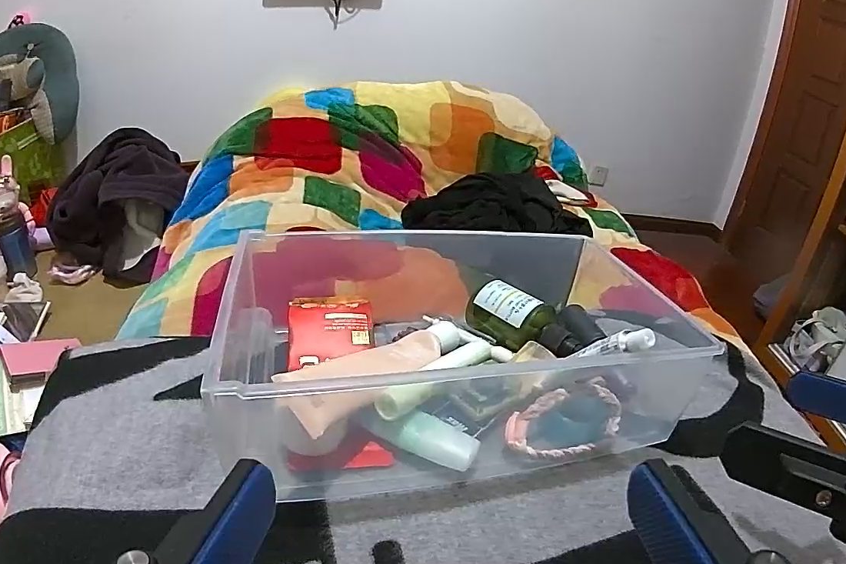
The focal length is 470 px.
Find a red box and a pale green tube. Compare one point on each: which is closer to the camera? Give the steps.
Red box: pixel (330, 332), depth ~ 28.2 cm
Pale green tube: pixel (437, 443), depth ~ 20.1 cm
Depths: 20.1 < 28.2
Closer to the camera: pale green tube
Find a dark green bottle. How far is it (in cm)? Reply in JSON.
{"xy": [514, 316], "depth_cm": 30.4}
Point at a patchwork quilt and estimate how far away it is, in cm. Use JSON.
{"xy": [376, 147], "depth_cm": 82.0}
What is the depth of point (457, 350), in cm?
28.9
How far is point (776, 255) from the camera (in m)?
1.891
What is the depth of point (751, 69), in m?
1.751
